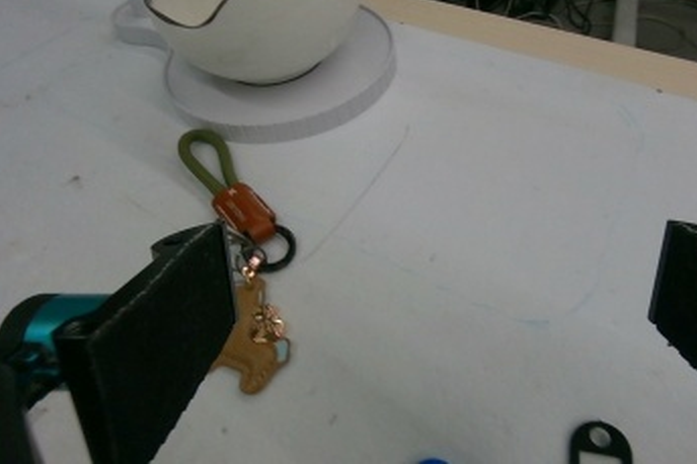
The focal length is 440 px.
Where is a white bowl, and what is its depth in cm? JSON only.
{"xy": [254, 31], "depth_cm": 23.8}
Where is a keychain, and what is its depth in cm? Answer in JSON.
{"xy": [256, 349], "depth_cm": 19.3}
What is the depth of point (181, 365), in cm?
7.3
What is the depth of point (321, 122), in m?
0.280
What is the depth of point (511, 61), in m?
0.322
